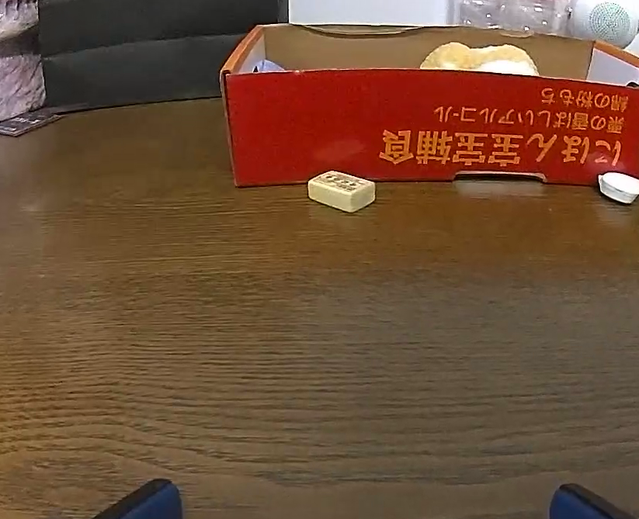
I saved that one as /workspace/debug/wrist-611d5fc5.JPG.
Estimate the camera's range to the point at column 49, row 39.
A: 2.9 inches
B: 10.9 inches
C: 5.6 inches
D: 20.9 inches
D
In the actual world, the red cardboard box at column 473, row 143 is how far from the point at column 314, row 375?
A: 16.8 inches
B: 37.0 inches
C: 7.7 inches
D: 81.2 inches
C
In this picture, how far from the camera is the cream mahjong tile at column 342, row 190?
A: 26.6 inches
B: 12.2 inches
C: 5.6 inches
B
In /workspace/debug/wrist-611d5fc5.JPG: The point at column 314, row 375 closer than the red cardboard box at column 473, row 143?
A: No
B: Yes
B
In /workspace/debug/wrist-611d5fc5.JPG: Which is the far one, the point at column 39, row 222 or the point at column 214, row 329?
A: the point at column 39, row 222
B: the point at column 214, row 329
A
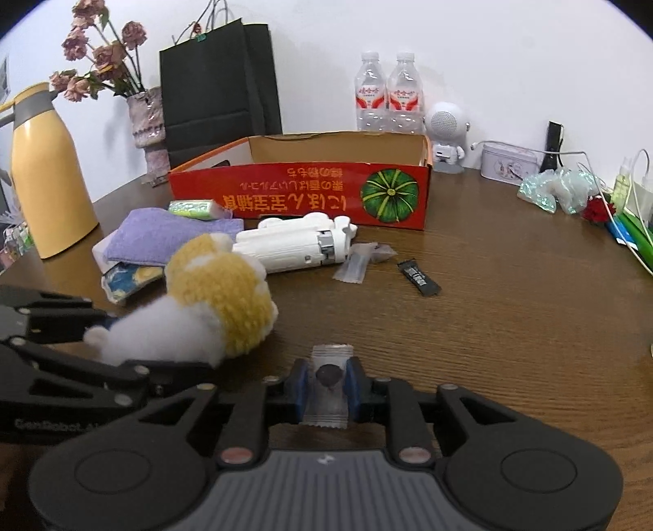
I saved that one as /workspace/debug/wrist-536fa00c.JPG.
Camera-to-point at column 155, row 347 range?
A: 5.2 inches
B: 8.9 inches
A
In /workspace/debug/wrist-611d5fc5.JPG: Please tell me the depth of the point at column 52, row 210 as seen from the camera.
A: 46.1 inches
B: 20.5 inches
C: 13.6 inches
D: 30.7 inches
C
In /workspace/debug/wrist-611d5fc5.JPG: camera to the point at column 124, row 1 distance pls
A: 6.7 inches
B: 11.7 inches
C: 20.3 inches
C
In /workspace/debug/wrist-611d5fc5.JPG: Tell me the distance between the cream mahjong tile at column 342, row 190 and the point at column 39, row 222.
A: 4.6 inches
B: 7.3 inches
B
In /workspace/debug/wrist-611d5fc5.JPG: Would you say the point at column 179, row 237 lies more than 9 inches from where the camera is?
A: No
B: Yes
B
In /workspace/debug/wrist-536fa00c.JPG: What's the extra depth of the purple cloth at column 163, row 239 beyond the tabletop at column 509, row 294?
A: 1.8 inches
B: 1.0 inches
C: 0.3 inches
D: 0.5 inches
A
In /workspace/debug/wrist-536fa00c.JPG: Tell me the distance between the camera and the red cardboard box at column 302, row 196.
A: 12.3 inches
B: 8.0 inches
A
